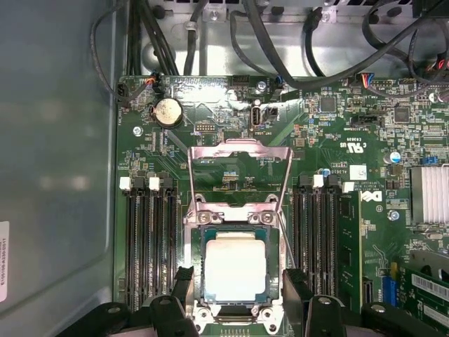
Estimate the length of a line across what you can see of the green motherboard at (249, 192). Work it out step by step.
Physical span ~ 22.7 cm
Edge pixels: (116, 192), (409, 194)
Span in pixels = sqrt((409 - 116)**2 + (194 - 192)**2) = 293 px
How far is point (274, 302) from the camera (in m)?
0.207
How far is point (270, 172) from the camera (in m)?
0.214
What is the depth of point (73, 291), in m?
0.157
